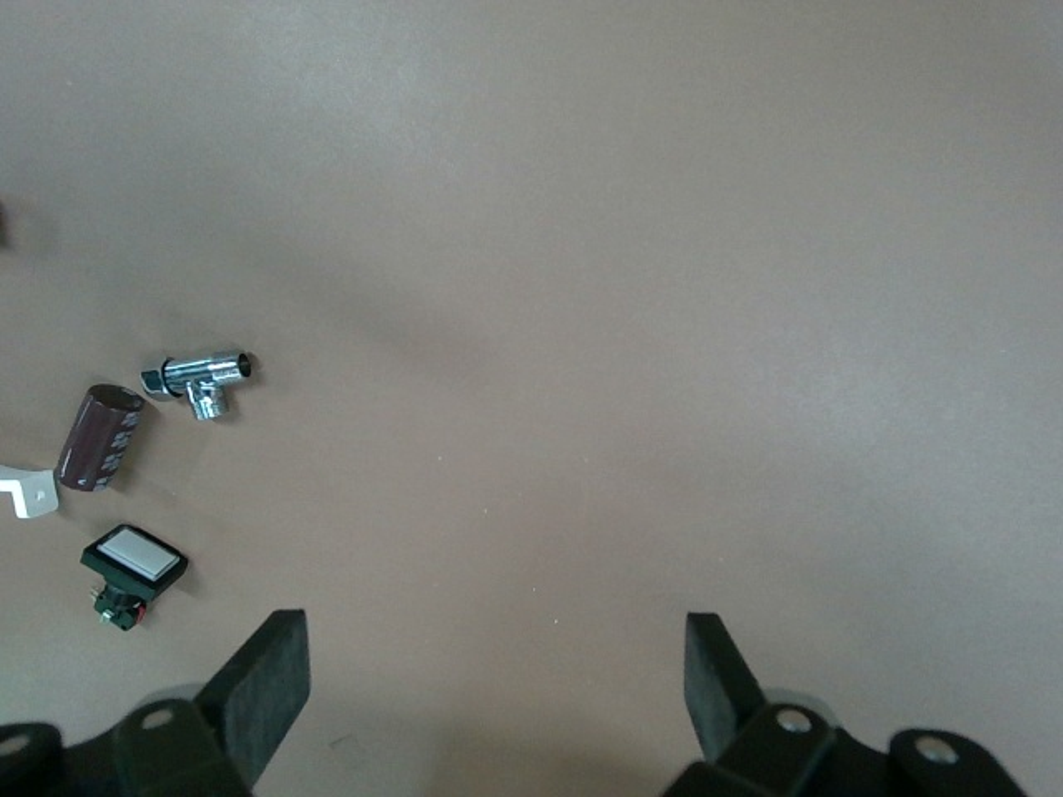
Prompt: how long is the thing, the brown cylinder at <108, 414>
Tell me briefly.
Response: At its longest, the brown cylinder at <108, 414> measures roughly 2.6 in.

